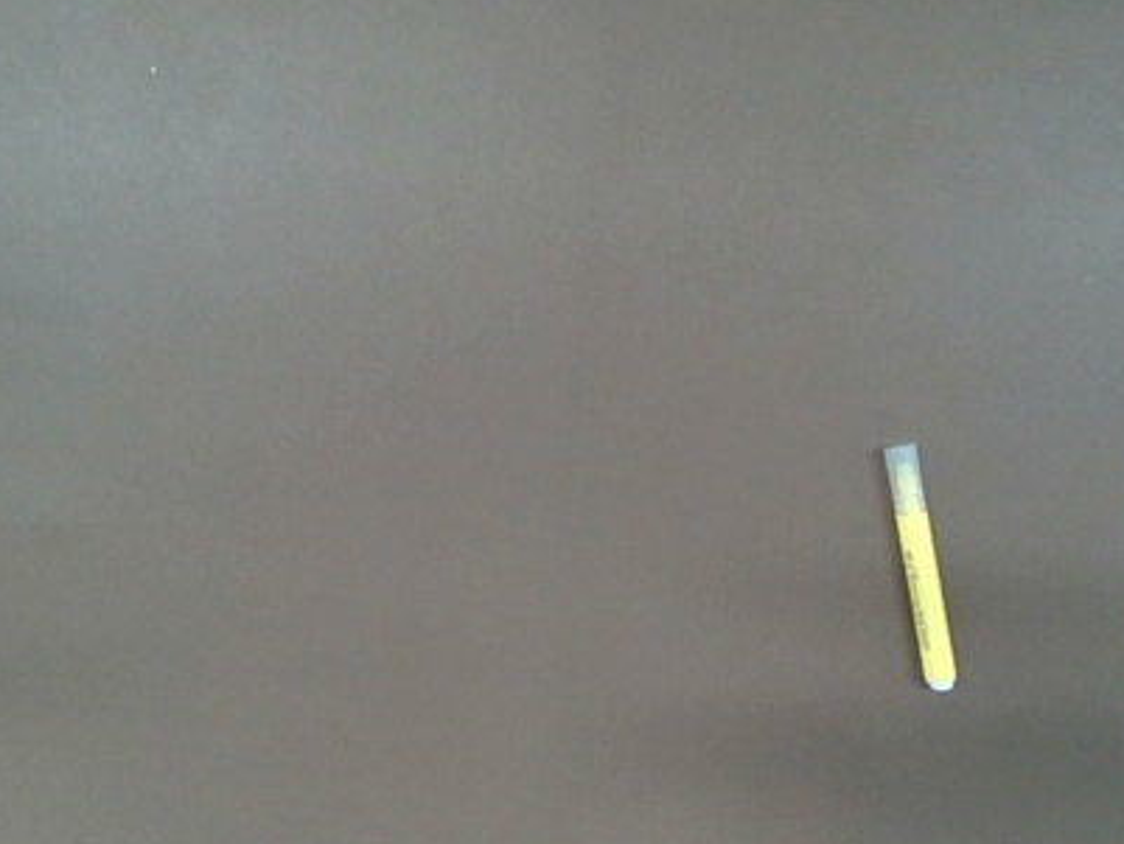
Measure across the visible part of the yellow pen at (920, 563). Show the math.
Real size ≈ 13.3 cm
Edges: (899, 444), (943, 689)
Size in pixels = √((943 − 899)² + (689 − 444)²) = 249 px
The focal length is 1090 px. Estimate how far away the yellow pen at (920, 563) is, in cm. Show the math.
Depth = focal length × real size ÷ size in pixels = 1090 × 13.3 ÷ 249 = 58.2 cm
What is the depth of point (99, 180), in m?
0.536
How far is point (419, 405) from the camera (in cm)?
55.4
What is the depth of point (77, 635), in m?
0.591
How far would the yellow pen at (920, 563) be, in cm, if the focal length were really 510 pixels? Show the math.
Depth = focal length × real size ÷ size in pixels = 510 × 13.3 ÷ 249 = 27.2 cm
